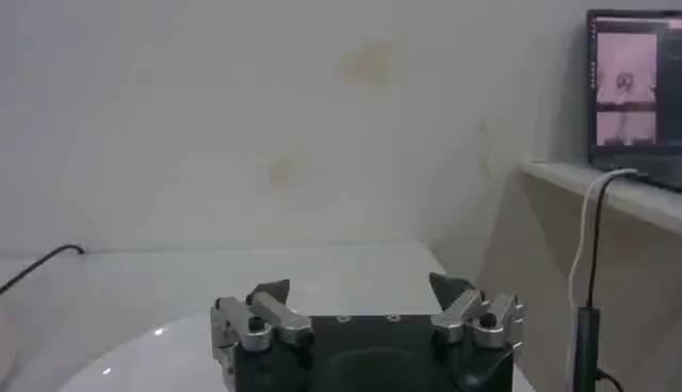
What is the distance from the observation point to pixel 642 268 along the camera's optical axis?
604 millimetres

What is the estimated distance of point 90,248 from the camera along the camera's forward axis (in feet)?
1.997

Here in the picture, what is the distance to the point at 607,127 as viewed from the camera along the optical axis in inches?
23.55

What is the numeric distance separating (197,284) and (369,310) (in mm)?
262

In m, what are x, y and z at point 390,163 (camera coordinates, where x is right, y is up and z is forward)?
(0.084, 0.067, 0.627)

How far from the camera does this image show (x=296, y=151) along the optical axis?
1.977 ft

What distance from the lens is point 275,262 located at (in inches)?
23.20

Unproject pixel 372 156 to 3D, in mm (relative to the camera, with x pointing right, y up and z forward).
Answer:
(51, 80, 620)

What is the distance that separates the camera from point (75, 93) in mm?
535

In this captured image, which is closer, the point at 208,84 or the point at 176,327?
the point at 176,327

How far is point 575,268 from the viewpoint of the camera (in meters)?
0.546

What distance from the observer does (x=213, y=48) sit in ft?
1.772

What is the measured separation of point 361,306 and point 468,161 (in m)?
0.343

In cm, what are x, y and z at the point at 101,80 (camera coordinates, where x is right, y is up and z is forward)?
(-37.7, 18.8, 53.5)

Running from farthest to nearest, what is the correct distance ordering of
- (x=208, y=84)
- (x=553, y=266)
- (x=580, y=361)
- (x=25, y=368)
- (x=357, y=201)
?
(x=553, y=266)
(x=357, y=201)
(x=208, y=84)
(x=580, y=361)
(x=25, y=368)

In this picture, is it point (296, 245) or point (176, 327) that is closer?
point (176, 327)

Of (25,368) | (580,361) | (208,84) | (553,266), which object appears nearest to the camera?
(25,368)

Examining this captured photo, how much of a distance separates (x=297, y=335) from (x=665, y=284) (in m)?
0.741

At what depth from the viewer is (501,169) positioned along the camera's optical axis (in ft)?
2.148

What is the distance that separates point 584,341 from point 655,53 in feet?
1.648

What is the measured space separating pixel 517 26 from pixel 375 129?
295mm

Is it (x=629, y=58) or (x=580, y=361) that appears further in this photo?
(x=629, y=58)

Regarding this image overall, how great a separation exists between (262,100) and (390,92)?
0.215 m
